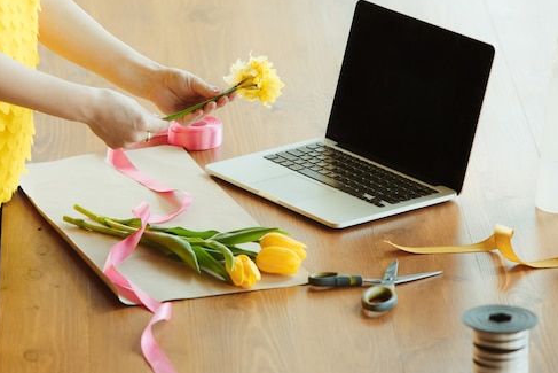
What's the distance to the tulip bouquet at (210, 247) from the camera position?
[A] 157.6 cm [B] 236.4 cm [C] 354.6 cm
B
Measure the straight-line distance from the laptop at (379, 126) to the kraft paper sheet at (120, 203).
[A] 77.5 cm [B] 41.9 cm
B
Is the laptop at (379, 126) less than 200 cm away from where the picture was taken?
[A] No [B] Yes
A
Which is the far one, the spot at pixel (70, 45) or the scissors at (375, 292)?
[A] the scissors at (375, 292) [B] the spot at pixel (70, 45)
B
